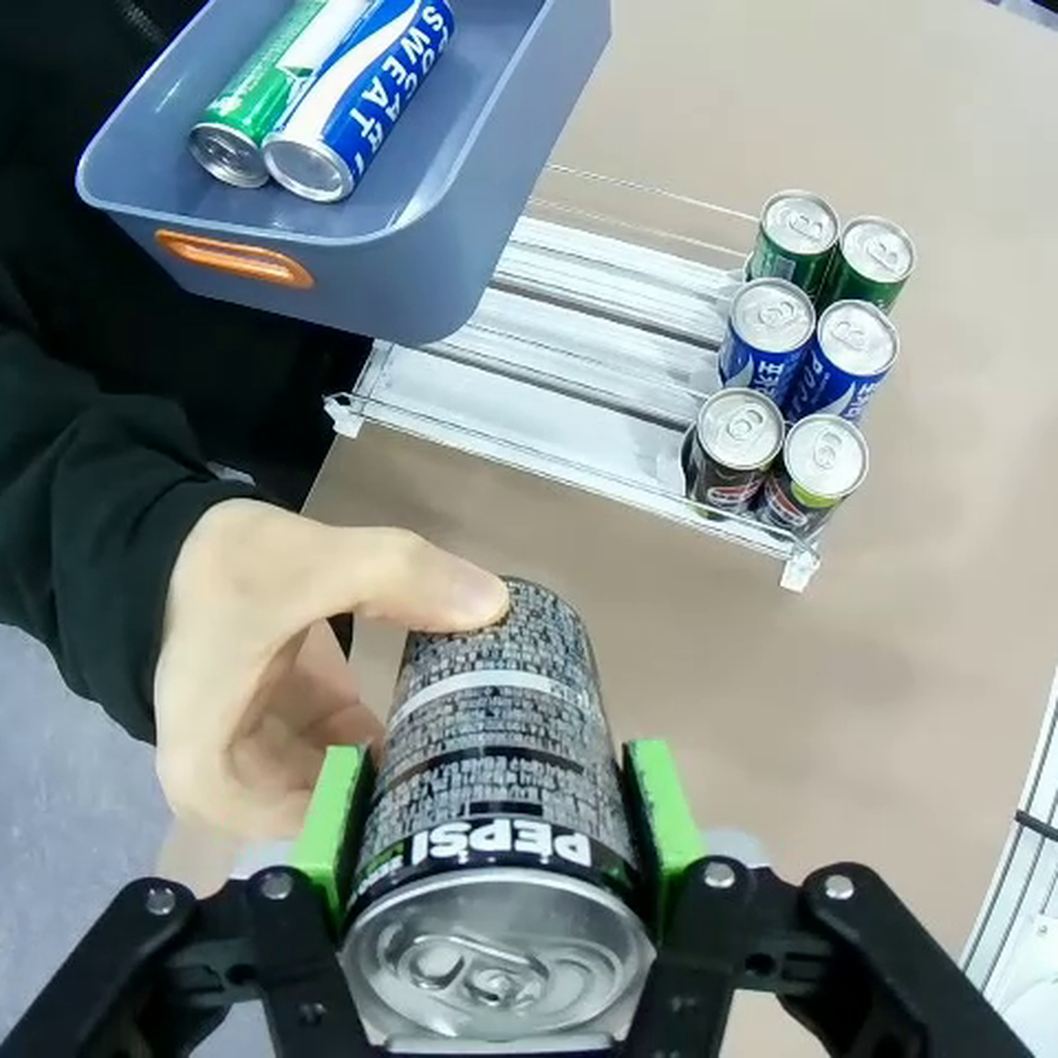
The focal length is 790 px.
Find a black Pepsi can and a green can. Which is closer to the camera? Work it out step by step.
Black Pepsi can: at (488, 739), depth ≈ 13.5 cm
Green can: at (261, 93), depth ≈ 34.3 cm
Compare the depths: 13.5 < 34.3
Closer: black Pepsi can
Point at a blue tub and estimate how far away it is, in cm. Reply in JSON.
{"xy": [347, 210], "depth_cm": 36.5}
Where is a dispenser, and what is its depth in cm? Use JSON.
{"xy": [554, 355], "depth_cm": 60.7}
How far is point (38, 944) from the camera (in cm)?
141.2
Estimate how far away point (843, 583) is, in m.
0.536
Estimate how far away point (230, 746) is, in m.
0.220
